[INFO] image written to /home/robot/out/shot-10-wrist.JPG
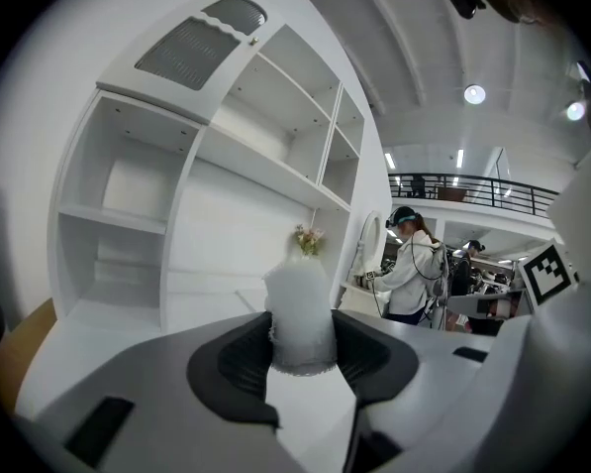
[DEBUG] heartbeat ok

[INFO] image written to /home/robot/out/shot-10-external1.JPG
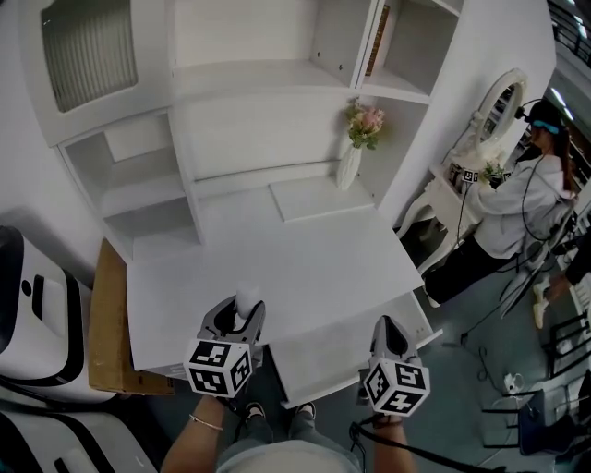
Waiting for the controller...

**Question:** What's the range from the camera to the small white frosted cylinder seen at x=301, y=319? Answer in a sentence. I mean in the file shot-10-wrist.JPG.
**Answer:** That's 9.5 cm.

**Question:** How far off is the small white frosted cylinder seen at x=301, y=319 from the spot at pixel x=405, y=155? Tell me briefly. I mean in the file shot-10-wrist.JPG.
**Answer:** Around 662.0 cm.

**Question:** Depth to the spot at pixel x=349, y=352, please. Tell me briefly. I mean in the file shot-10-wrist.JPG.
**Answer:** Roughly 7.9 cm.

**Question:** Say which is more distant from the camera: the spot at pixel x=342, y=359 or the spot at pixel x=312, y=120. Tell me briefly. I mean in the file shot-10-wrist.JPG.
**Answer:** the spot at pixel x=312, y=120

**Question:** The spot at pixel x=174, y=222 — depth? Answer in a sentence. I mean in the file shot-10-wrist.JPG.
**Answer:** It's 27.0 cm away.

